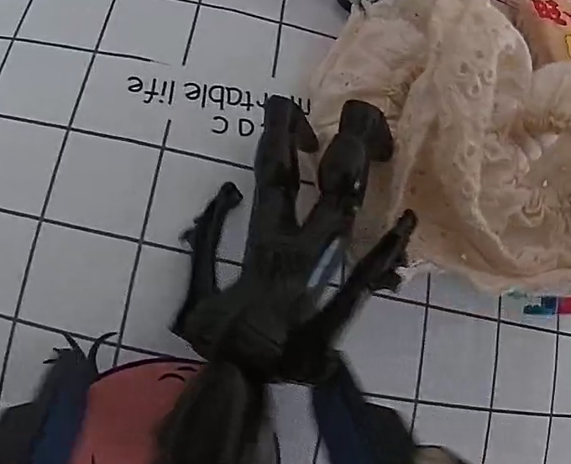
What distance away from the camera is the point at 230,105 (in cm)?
15.7

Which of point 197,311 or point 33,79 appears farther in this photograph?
point 33,79

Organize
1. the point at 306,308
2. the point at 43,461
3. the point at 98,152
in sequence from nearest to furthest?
1. the point at 43,461
2. the point at 306,308
3. the point at 98,152

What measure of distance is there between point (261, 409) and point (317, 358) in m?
0.02

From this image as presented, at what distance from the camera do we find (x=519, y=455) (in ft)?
0.49

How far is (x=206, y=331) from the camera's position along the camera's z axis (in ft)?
0.36

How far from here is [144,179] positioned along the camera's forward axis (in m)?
0.14

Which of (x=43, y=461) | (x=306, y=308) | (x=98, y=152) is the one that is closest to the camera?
(x=43, y=461)

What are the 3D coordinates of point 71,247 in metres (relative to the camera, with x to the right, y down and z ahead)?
(-0.058, 0.004, 0.132)

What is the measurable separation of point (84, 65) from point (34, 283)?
0.07 m

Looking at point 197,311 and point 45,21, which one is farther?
point 45,21

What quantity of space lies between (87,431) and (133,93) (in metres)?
0.10

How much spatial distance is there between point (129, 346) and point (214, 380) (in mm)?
35

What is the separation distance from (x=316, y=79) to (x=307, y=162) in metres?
0.04

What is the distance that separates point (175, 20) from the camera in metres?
0.16

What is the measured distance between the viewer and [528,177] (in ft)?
0.39

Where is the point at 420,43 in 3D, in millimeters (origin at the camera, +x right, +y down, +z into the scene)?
(40, -54, 139)

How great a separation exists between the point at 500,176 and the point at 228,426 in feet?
0.28

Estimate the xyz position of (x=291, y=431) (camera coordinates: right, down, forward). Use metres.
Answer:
(0.003, 0.054, 0.134)

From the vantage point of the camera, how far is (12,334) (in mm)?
122

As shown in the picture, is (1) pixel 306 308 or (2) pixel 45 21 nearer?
(1) pixel 306 308

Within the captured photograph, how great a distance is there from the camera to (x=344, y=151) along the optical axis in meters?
0.12

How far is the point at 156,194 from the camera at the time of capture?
5.62 inches
